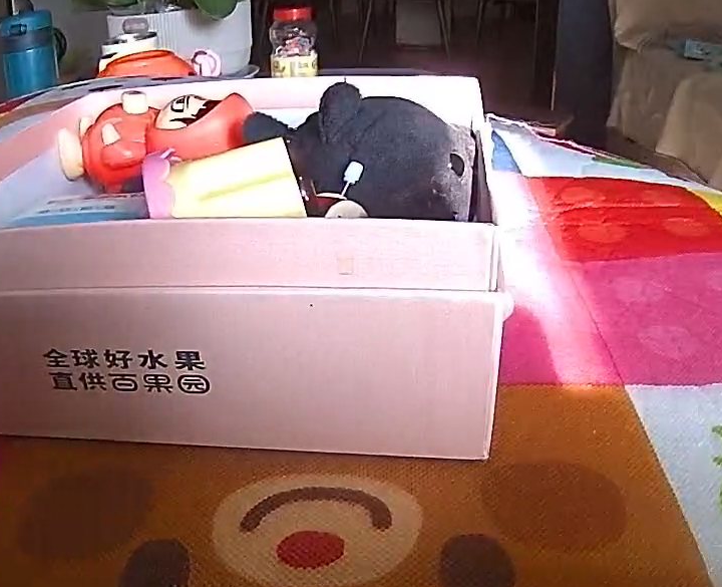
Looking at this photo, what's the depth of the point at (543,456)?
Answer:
195 mm
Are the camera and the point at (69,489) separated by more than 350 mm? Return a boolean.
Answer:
False
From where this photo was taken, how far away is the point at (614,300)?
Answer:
277 mm
